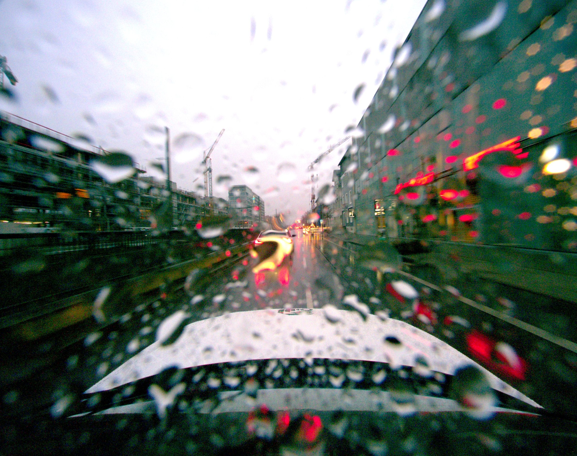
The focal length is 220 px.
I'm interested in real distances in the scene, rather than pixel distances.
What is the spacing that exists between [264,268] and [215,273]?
2.88 meters

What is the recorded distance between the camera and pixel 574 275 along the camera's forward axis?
562cm

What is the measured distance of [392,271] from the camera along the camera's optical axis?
7163mm

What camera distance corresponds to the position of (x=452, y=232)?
14.3m

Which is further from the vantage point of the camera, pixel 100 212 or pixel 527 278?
pixel 100 212

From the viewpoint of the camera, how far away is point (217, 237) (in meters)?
9.23

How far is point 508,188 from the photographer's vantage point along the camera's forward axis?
10.2m

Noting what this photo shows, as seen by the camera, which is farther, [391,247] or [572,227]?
[572,227]

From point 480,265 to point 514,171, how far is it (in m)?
5.83

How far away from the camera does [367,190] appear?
1250 inches

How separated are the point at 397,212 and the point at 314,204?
745 inches

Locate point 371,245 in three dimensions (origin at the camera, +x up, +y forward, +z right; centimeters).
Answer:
(-138, 1618, 593)

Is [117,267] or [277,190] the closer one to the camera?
[117,267]

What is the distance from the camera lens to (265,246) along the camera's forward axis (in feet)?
32.0

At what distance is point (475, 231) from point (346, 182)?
34218 mm

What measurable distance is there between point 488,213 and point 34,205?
6042 centimetres

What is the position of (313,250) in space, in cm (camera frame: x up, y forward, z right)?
(-424, 3977, 394)

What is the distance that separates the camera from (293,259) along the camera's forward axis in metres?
9.67

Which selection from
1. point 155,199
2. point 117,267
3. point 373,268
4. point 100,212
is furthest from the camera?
point 155,199

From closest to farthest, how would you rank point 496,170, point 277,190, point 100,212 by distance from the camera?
point 496,170 → point 277,190 → point 100,212

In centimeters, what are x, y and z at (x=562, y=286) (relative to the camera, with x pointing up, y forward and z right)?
(-135, 495, 618)

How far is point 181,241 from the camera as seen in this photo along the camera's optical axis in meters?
6.40

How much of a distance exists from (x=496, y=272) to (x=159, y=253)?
9552 mm
